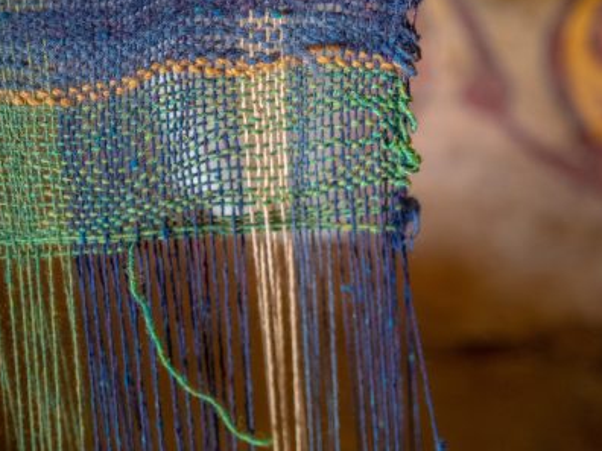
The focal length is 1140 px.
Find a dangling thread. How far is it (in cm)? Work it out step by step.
Pixel: (171, 366)
Edges: (128, 248), (254, 445)
Span in pixels = sqrt((254 - 128)**2 + (445 - 248)**2) = 234 px
Real span ~ 7.5 cm
Depth = focal length * real span / span in pixels = 1140 * 7.5 / 234 = 36.5 cm
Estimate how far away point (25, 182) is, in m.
0.371
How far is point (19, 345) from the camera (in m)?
0.394
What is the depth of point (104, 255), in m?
0.370
